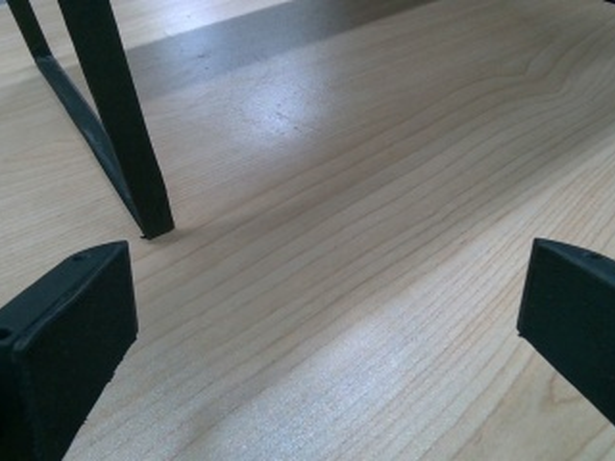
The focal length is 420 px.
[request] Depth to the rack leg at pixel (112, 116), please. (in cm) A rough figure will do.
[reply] about 10 centimetres
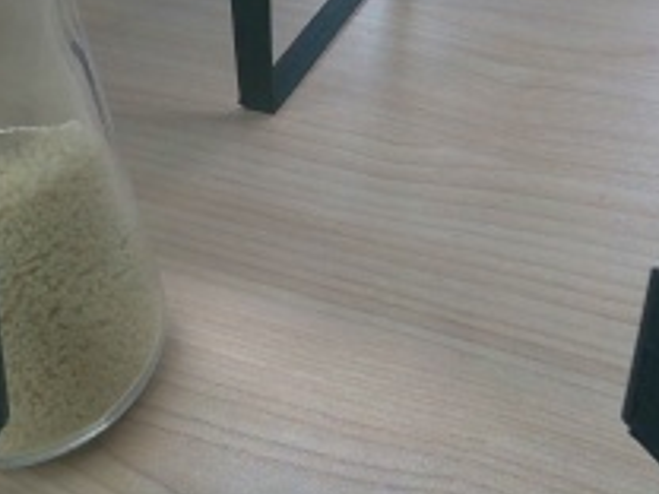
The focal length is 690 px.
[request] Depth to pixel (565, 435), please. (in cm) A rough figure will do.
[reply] about 11 centimetres
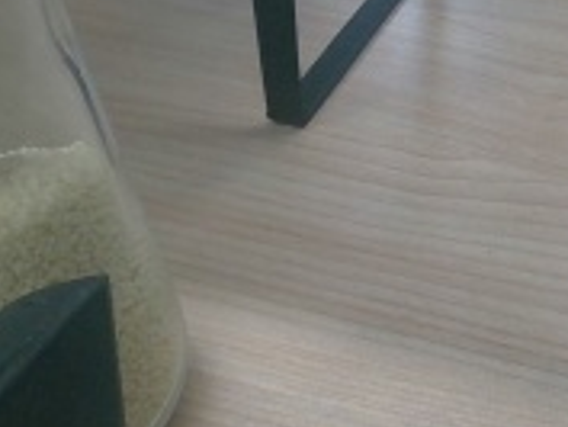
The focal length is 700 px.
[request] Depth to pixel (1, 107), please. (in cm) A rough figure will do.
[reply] about 7 centimetres
